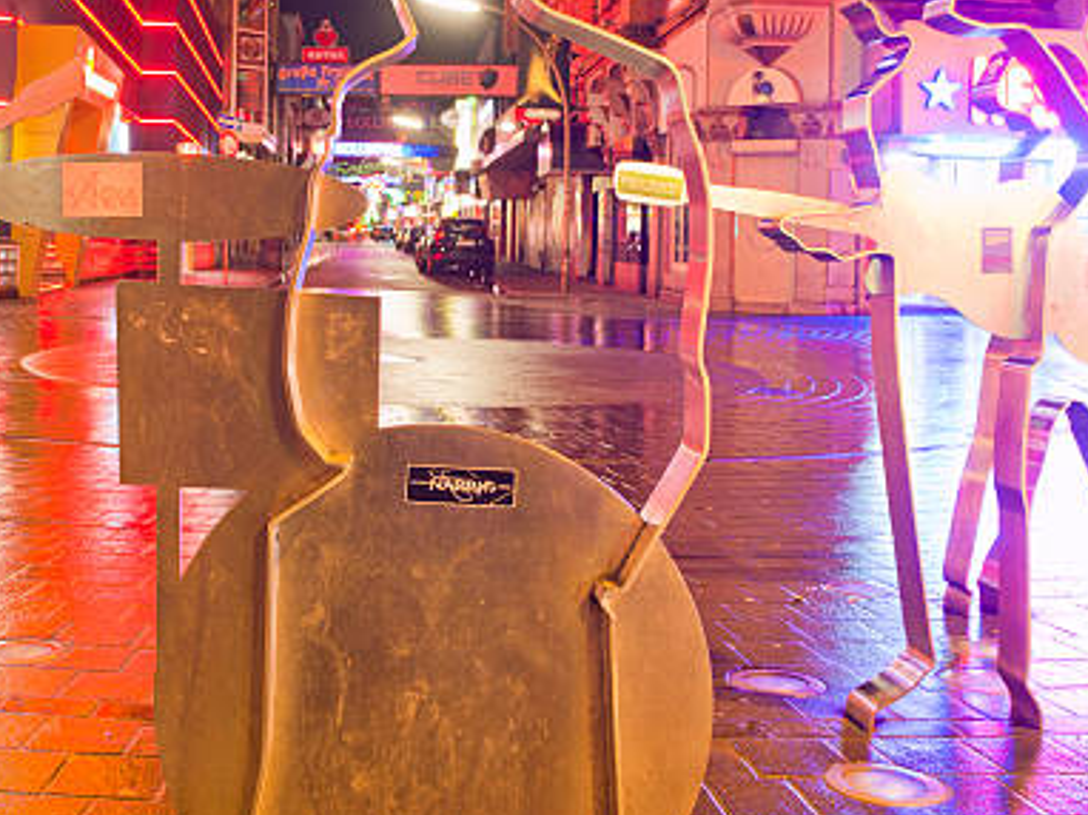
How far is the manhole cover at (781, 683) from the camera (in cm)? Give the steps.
Endpoints: (725, 677), (826, 688)
Real span ≈ 33.0 cm
Apparent span = √((826 - 725)² + (688 - 677)²) = 102 px
Focal length ≈ 1130 px
Distance from the camera = focal length · real span / apparent span = 1130 · 33.0 / 102 = 365.6 cm
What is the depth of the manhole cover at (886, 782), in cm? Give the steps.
Endpoints: (823, 776), (949, 794)
Real span ≈ 33.6 cm
Apparent span = √((949 - 823)² + (794 - 776)²) = 127 px
Distance from the camera = focal length · real span / apparent span = 1130 · 33.6 / 127 = 299.0 cm
